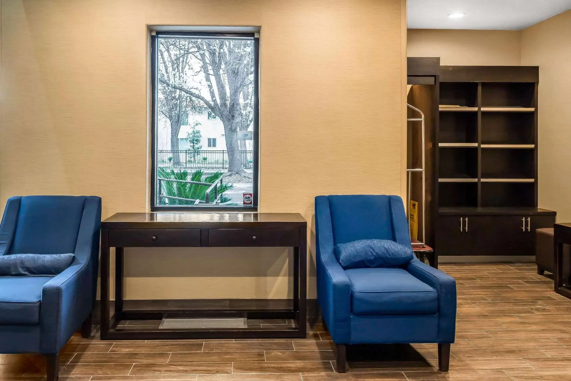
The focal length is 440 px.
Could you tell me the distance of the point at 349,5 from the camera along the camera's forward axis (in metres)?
3.40

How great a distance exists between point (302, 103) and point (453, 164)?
10.1ft

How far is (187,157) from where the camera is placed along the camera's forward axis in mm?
3592

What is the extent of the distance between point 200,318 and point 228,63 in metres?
2.00

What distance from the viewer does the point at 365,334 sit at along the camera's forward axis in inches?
96.6

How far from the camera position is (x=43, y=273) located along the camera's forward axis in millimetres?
2738

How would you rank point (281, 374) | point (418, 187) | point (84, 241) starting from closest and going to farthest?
point (281, 374) < point (84, 241) < point (418, 187)

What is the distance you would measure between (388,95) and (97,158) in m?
2.27

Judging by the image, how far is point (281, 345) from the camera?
2.86 m

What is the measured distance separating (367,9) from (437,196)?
84.8 inches

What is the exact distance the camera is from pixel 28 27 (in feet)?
10.7

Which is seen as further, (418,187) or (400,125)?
(418,187)

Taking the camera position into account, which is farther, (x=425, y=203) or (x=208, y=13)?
(x=425, y=203)

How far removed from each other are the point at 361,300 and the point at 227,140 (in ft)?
5.87

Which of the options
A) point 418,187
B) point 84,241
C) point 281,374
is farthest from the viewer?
point 418,187

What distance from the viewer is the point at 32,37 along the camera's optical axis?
129 inches

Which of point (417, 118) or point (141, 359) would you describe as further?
point (417, 118)

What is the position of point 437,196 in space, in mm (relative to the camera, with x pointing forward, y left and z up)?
(4672, -1604, -60)

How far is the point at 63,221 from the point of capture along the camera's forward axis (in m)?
3.02

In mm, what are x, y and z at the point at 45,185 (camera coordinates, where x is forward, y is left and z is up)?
(3320, 1803, 36)

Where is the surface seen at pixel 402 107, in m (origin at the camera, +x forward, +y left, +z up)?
(3.44, -0.91, 0.64)

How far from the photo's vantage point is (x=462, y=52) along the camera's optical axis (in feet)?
18.4

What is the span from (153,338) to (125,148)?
139 cm
